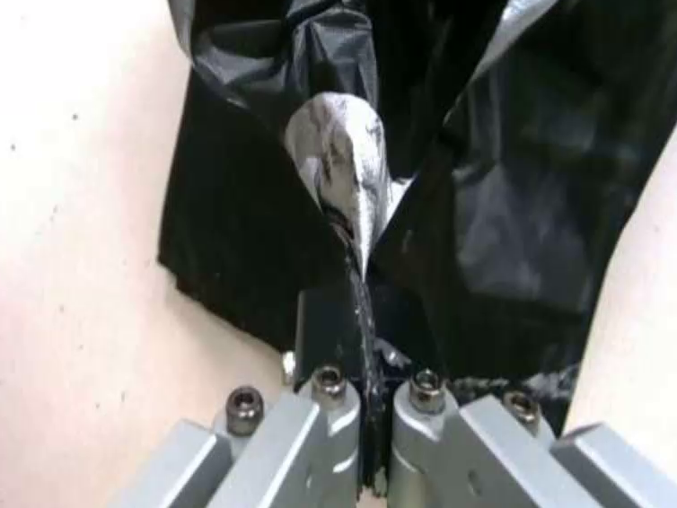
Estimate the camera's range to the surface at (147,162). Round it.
The camera is 13 in from the surface at (147,162).
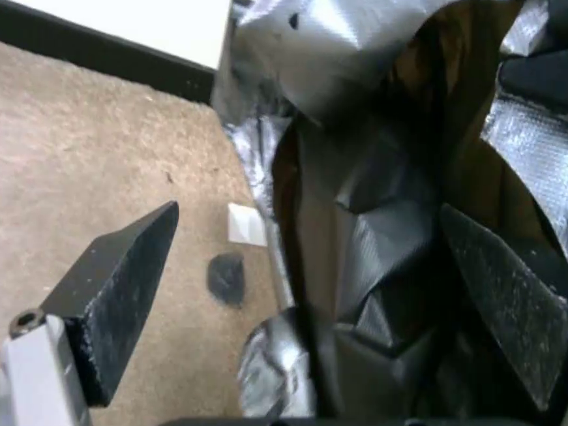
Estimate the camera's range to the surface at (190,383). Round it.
The camera is 13 in from the surface at (190,383).
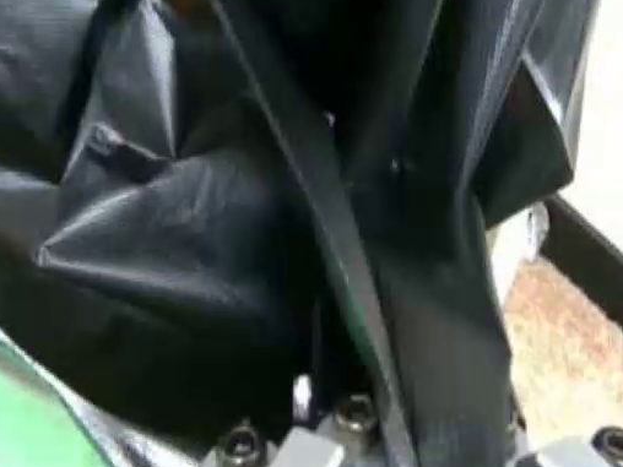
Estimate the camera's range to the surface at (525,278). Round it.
The camera is 23 in from the surface at (525,278).
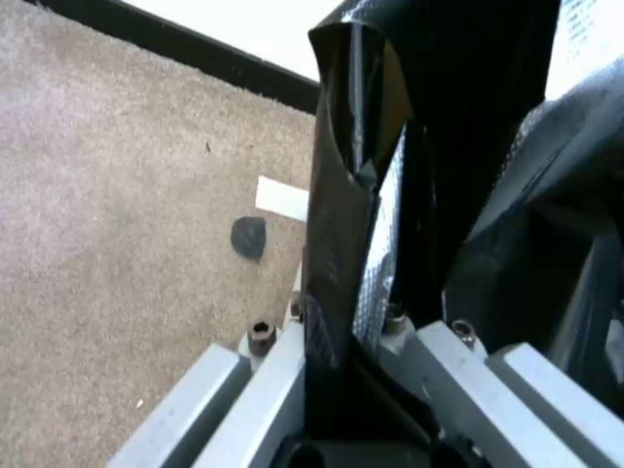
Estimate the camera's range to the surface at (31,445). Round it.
The camera is 12 in from the surface at (31,445).
